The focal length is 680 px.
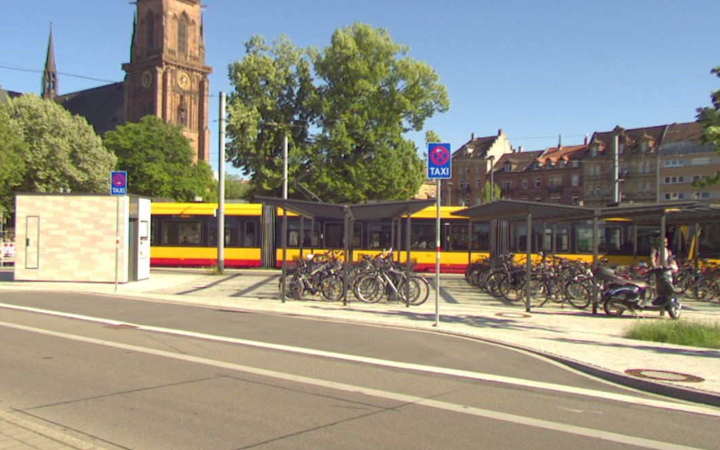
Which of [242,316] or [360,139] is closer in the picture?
[242,316]

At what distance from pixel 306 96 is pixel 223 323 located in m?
54.8

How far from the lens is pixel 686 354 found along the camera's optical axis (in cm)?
1022

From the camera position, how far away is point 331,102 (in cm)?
5960

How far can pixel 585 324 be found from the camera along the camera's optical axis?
48.1ft

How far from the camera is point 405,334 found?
37.5 feet

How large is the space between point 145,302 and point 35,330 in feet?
16.6

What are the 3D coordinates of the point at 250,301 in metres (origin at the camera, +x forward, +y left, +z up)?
(17.15, 2.82, -1.89)

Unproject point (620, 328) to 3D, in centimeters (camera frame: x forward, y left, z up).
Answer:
(1416, -511, -200)

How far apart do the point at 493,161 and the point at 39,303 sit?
17046 millimetres

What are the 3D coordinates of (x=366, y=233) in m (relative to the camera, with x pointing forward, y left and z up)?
(32.61, -0.23, -0.39)

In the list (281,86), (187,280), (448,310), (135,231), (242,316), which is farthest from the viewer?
(281,86)

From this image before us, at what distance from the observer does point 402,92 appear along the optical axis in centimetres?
6435

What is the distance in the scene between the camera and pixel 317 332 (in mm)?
11396

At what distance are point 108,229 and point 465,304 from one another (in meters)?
11.4

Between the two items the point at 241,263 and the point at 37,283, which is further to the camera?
the point at 241,263

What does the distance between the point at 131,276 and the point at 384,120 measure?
39340 mm

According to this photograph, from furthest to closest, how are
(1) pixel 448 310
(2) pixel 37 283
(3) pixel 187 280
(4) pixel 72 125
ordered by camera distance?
(4) pixel 72 125
(3) pixel 187 280
(2) pixel 37 283
(1) pixel 448 310

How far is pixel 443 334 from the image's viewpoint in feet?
37.8

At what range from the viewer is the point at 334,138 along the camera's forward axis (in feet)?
188

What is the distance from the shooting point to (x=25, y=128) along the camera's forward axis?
230ft

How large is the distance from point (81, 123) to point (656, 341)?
7177 centimetres
